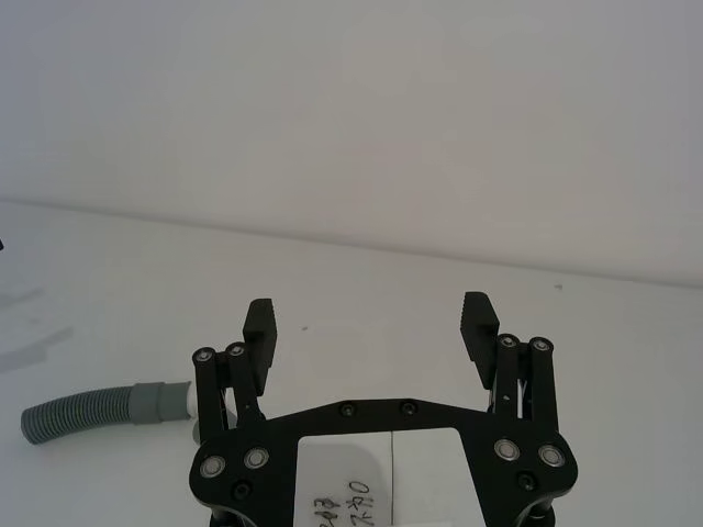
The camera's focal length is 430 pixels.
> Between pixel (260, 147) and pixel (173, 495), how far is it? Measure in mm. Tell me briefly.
As the crow flies, pixel (173, 495) to pixel (260, 147) is 327 mm.
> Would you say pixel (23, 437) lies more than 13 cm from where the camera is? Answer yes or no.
yes
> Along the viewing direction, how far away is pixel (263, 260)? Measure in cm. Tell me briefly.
The z-distance from the camera to pixel (263, 260) is 45.5 cm.
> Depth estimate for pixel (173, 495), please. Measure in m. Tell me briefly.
Measured from the camera, pixel (173, 495) is 0.247 m away.
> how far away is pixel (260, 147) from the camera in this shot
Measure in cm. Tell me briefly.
The camera is separated from pixel (260, 147) by 45.1 cm.
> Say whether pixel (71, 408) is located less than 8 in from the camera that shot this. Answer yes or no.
no
